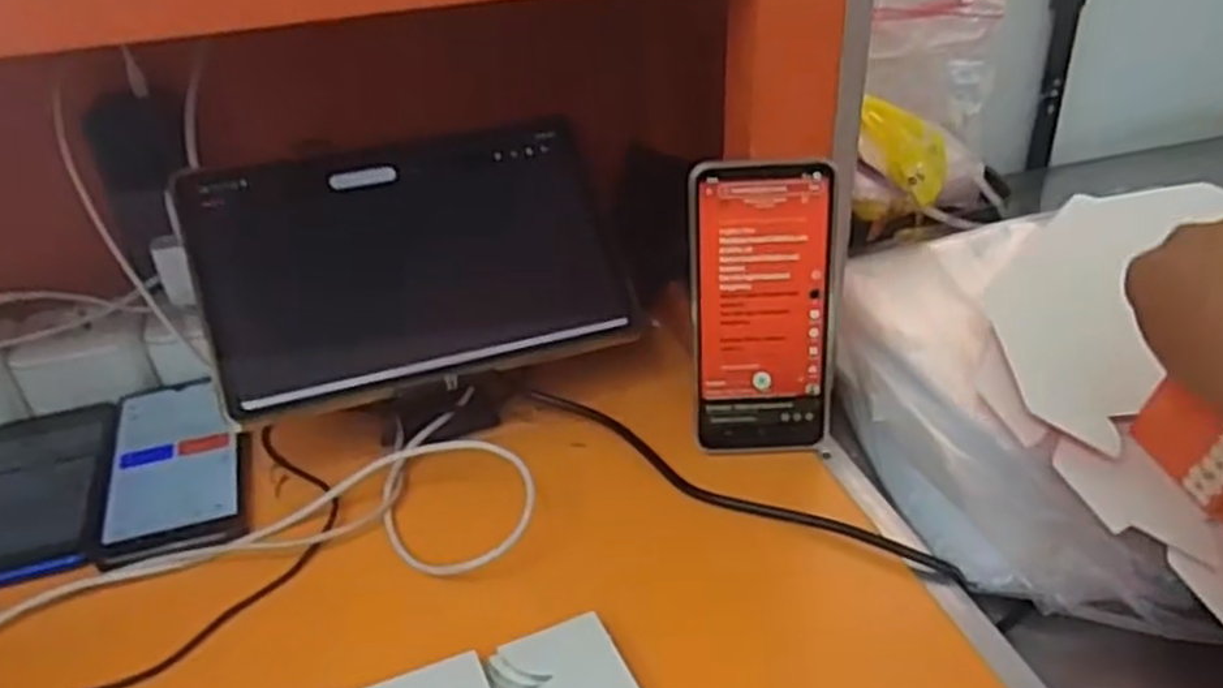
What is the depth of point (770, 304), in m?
0.538
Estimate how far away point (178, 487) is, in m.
0.571
